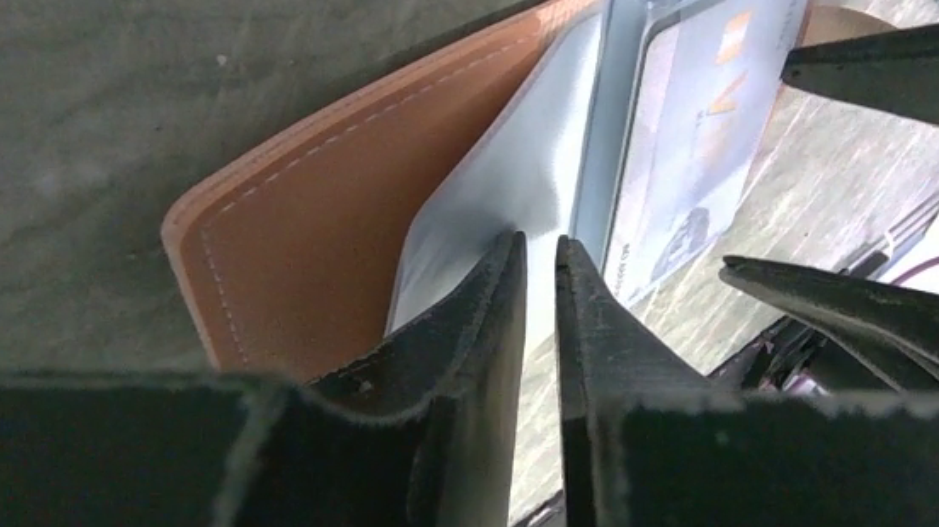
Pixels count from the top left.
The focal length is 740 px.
For the next grasp on the reddish-brown cover located at <293, 245>, shift left or shift right?
A. left B. right
-> A
How far left/right must the TCP travel to sit in line with the pale pocket page located at <497, 169>?
-> Left: 0.7 centimetres.
Quick one: depth of the pale pocket page located at <497, 169>?
A. 6.7 centimetres B. 3.4 centimetres C. 12.9 centimetres
-> C
